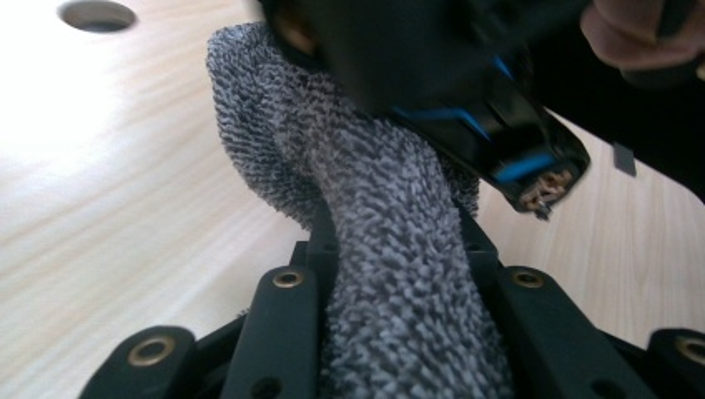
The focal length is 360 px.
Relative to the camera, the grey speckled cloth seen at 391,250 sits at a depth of 2.6 in.
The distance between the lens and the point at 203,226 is 7.6 in.
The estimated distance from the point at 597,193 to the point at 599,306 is 4.9 in.
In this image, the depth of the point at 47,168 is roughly 7.4 in.
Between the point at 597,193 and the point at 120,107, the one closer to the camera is the point at 120,107.
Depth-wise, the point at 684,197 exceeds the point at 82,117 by 5.6 in.
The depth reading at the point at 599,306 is 9.3 in.
